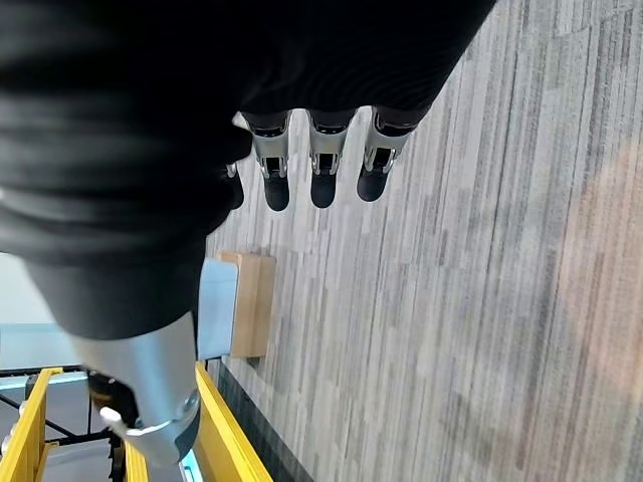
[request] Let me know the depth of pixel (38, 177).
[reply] Approximately 0.050 m
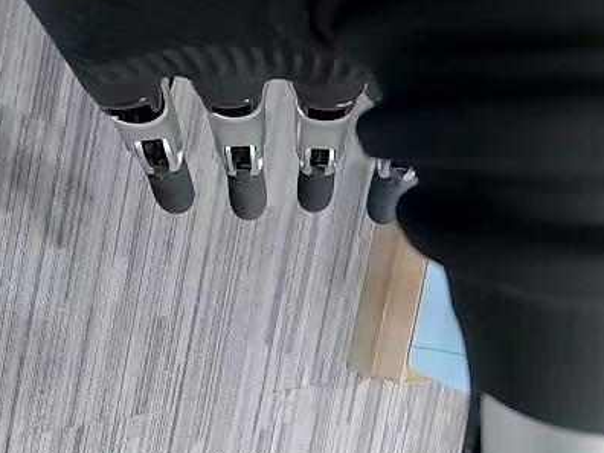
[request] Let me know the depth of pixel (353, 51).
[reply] Approximately 0.070 m
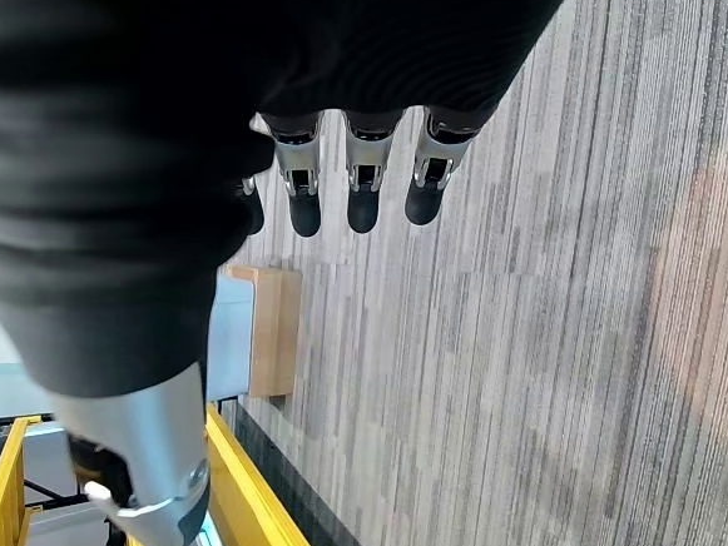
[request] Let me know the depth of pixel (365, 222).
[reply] Approximately 0.186 m
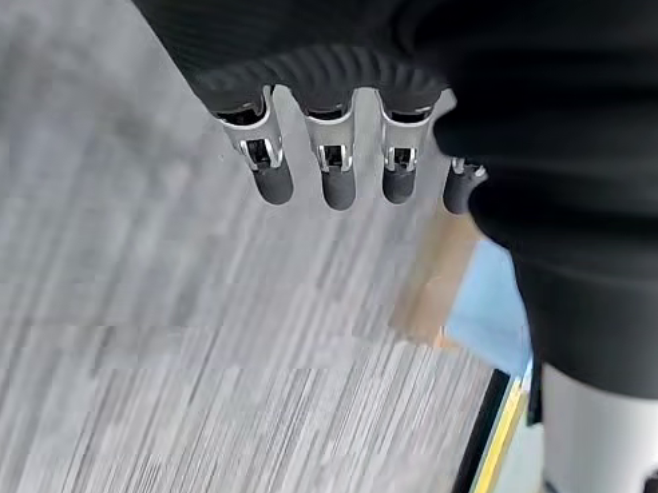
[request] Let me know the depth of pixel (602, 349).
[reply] Approximately 0.056 m
